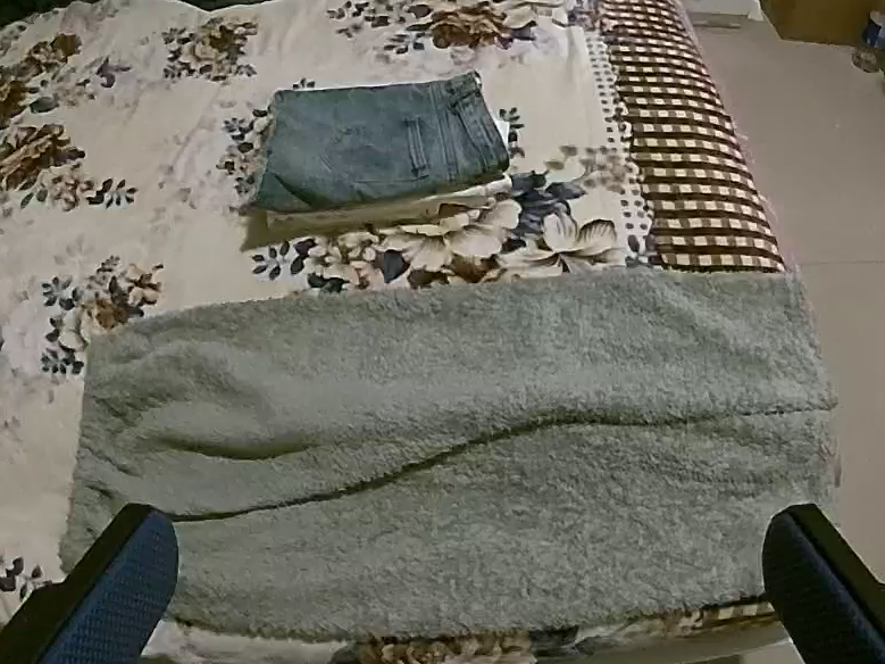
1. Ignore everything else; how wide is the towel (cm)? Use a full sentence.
In reality, the towel is 40.4 cm wide.
